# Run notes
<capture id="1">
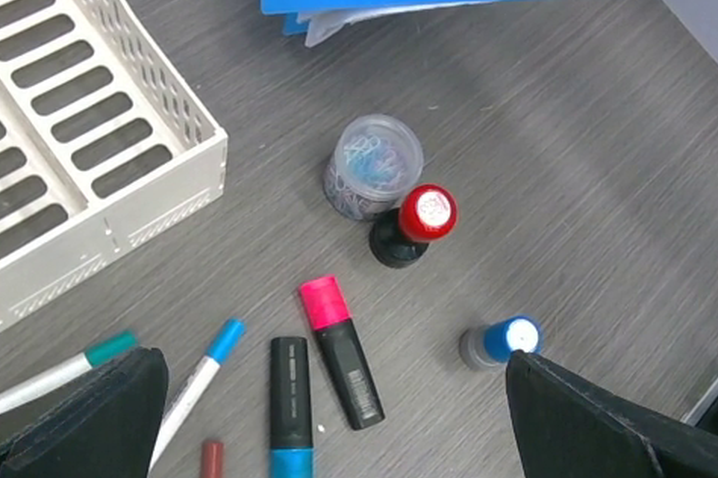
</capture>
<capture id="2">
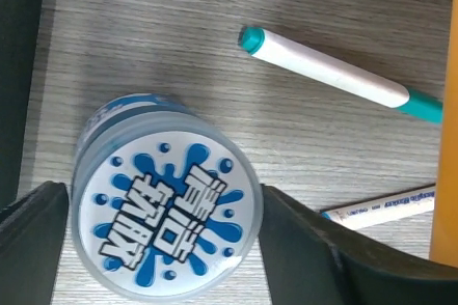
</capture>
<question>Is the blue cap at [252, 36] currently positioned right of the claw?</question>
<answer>Yes.</answer>
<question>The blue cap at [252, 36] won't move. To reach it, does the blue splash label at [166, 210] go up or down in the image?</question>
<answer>up</answer>
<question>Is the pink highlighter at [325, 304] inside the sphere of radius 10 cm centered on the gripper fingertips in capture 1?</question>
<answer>No.</answer>
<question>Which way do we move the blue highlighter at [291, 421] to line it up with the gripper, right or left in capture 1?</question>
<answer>right</answer>
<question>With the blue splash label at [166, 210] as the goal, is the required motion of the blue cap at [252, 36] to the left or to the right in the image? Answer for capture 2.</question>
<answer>left</answer>
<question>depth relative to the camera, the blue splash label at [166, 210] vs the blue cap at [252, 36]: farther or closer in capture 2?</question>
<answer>closer</answer>
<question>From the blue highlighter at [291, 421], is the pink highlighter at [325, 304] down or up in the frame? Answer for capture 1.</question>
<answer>up</answer>
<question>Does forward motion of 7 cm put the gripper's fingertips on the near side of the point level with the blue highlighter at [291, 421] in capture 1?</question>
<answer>Yes.</answer>
